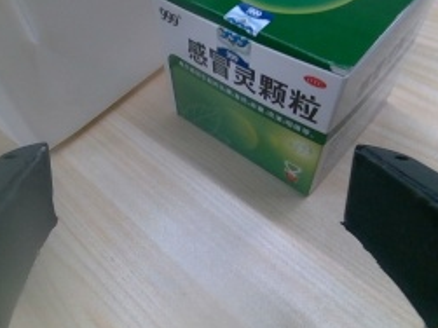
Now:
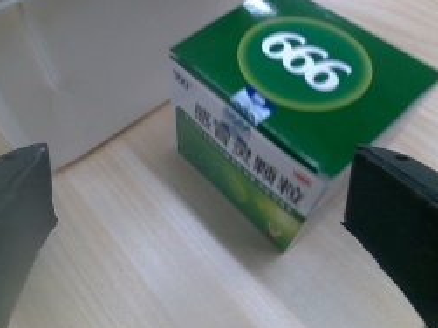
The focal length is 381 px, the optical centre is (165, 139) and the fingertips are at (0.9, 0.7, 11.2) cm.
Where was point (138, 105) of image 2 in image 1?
[130, 71]
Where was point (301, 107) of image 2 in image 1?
[300, 12]
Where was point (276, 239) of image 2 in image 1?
[297, 181]
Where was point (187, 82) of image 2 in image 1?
[176, 17]
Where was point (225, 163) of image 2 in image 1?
[229, 101]
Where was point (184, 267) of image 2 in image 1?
[200, 227]
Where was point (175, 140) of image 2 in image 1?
[173, 103]
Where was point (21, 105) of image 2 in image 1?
[3, 65]
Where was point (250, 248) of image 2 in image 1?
[270, 198]
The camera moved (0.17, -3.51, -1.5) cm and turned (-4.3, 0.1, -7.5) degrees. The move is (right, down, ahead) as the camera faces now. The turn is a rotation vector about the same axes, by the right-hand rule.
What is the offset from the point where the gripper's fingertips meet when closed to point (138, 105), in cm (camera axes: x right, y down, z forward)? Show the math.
Same point in image 1: (130, 71)
Lens distortion: small
Without the rotation = (130, 71) rotated by (4.3, -0.1, 7.5) degrees = (140, 37)
Disparity in y = 37 - 105 = -68 px
Pixels from centre = 37 - 139 = -102 px
Depth = (focal length * move down - pixels from centre * move ahead) / disparity = (381 * (-3.51) - (-102) * (-1.5)) / (-68) = (-1337.31 - 153) / (-68) = -1490.31 / (-68) = 21.9 cm
Right of the camera = (x - centre x) * depth / focal length = (138 - 165) * 21.9 / 381 = -1.6 cm
Down from the camera = (y - centre y) * depth / focal length = (105 - 139) * 21.9 / 381 = -2.0 cm
Offset = (right, down, depth) - fingertips = (-1.6, -2.0, 21.9) - (0.9, 0.7, 11.2) = (-2.5, -2.7, 10.7) cm
Between the fingers? no
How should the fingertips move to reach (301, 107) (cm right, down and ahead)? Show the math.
Same point in image 1: (300, 12)
Lens distortion: small
Without the rotation = (300, 12) rotated by (4.3, -0.1, 7.5) degrees = (321, -1)
Disparity in y = -1 - 107 = -108 px
Pixels from centre = -1 - 139 = -140 px
Depth = (focal length * move down - pixels from centre * move ahead) / disparity = (381 * (-3.51) - (-140) * (-1.5)) / (-108) = (-1337.31 - 210) / (-108) = -1547.31 / (-108) = 14.3 cm
Right of the camera = (x - centre x) * depth / focal length = (301 - 165) * 14.3 / 381 = 5.1 cm
Down from the camera = (y - centre y) * depth / focal length = (107 - 139) * 14.3 / 381 = -1.2 cm
Offset = (right, down, depth) - fingertips = (5.1, -1.2, 14.3) - (0.9, 0.7, 11.2) = (4.2, -1.9, 3.1) cm
Between the fingers? no
